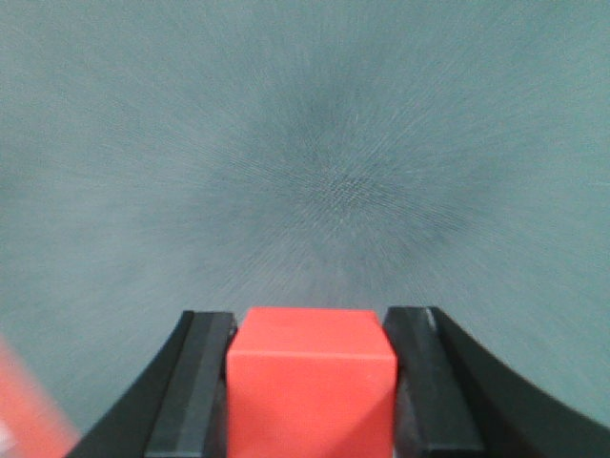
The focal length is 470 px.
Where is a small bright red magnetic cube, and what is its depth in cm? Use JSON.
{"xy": [312, 371], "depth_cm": 9.6}
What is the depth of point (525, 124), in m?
0.226
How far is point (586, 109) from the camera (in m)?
0.225
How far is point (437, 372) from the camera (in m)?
0.089
